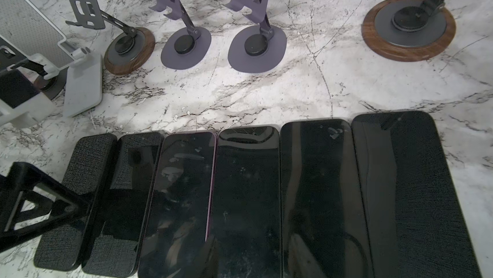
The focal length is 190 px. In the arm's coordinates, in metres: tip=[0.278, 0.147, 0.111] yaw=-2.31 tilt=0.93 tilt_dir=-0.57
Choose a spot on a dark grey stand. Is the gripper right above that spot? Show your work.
Dark grey stand: at (258, 45)
Spot straight below the gripper: (271, 241)
Gap right in the picture ≈ -0.005 m
Gap up in the picture ≈ 0.224 m
Picture right, in the arm's axes = (cos(yaw), sin(yaw)) = (cos(-2.31), sin(-2.31)) = (-0.674, -0.739)
Picture up, in the arm's axes = (-sin(yaw), cos(yaw)) = (0.739, -0.674)
Move = gap right × picture right + gap up × picture up = -0.005 × (-0.674, -0.739) + 0.224 × (0.739, -0.674) = (0.169, -0.147) m
New position = tip + move = (0.278, 0.147) + (0.169, -0.147) = (0.447, 0.000) m
Length of the move = √(0.169² + (-0.147)²) = 0.224 m
Lined up (within 0.02 m)? 0.224 ≥ 0.02, so no
